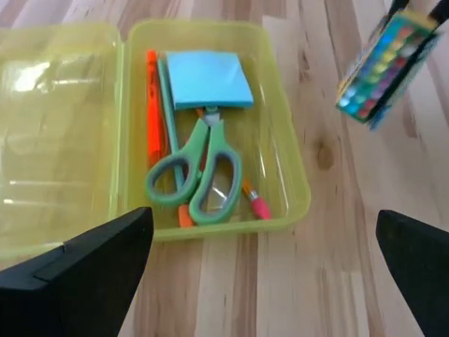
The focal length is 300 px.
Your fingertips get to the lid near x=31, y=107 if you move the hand twenty centimetres to the left, two centimetres up and eighteen centimetres forward.
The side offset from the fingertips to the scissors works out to six centimetres to the left.
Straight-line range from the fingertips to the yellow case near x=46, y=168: twenty-two centimetres.
